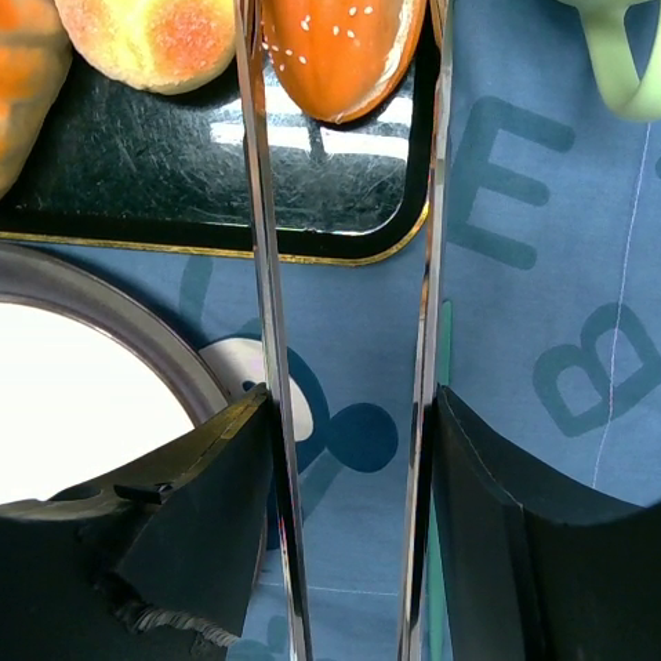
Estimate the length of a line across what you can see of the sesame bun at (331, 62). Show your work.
Real size ~ 4.7 cm
Endpoints: (272, 62), (410, 62)
Size in pixels = 410 - 272 = 138 px
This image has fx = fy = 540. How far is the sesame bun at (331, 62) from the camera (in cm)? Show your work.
Distance = focal length * real size / size in pixels = 540 * 4.7 / 138 = 18.4 cm
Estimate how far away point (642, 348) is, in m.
0.231
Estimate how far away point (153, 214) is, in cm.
22.0
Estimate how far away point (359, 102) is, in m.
0.187
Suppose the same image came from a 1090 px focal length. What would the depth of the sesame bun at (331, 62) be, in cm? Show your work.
Distance = focal length * real size / size in pixels = 1090 * 4.7 / 138 = 37.1 cm
